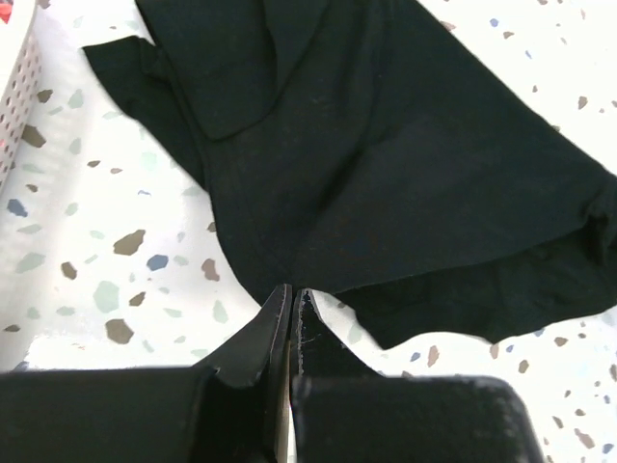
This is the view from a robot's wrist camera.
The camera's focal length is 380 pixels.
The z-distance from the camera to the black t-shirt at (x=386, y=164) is thirty-four centimetres.
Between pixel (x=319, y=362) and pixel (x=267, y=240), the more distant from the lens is pixel (x=267, y=240).
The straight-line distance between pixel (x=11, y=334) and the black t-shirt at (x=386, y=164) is thirty-two centimetres.
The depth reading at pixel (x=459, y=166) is thirty-seven centimetres.
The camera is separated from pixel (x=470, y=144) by thirty-eight centimetres.
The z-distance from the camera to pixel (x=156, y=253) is twenty-nine centimetres.
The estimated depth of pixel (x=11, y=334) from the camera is twenty-six centimetres.
